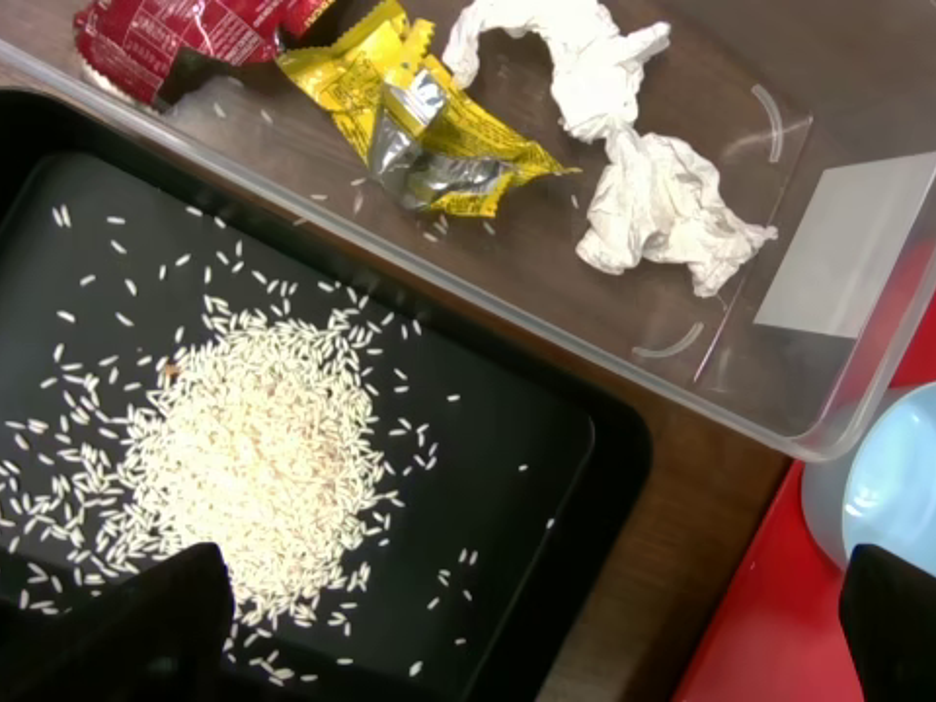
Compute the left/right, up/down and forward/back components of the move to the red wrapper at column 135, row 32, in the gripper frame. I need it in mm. Left 137 millimeters, up 77 millimeters, forward 167 millimeters
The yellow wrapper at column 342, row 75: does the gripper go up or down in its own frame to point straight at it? Up
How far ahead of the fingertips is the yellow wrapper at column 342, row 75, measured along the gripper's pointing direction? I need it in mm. 198 millimeters
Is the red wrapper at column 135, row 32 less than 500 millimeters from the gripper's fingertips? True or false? True
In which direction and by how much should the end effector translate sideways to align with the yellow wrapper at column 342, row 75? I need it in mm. Left 77 millimeters
